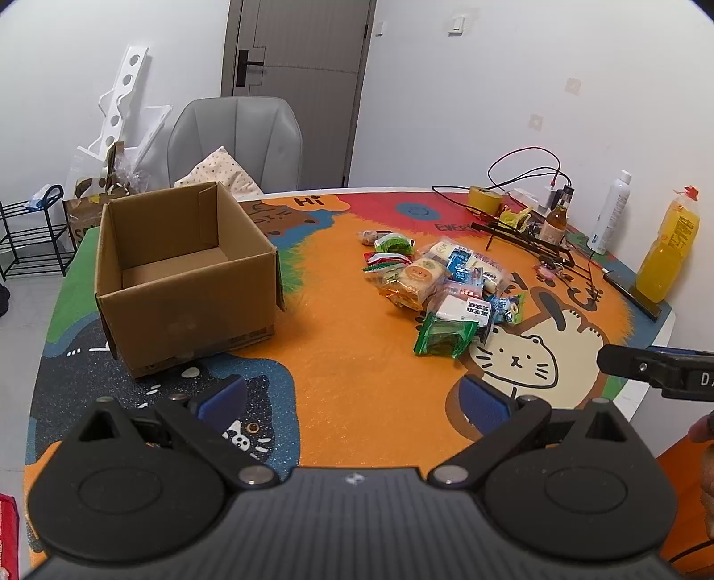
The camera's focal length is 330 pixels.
Q1. Assuming they are the same real size, which would fill less of this camera's frame, the green packet at pixel [440, 337] or the brown bottle at pixel [554, 226]?
A1. the brown bottle

Q2. From the camera's view, which way should the green packet at pixel [440, 337] not be slid if it is meant to get closer to the brown bottle at pixel [554, 226] sideways: right or left?
A2. left

Q3. Once the picture is rotated 180 degrees, which would have the smaller top-origin y pixel value, the green packet at pixel [440, 337] or the brown bottle at pixel [554, 226]?
A3. the green packet

Q4. If someone looked at this image through the back of the sheet, on which side of the green packet at pixel [440, 337] would they see the brown bottle at pixel [554, 226], left or right?
A4. left

Q5. Sharing only one half of the picture, right or left, which half would mostly leave out the cardboard box at pixel [187, 280]?
A5. right

Q6. If an editor dragged the two together until they overlapped, respecting occlusion by depth, which of the brown bottle at pixel [554, 226] or the green packet at pixel [440, 337] would stay fully visible?
A6. the green packet

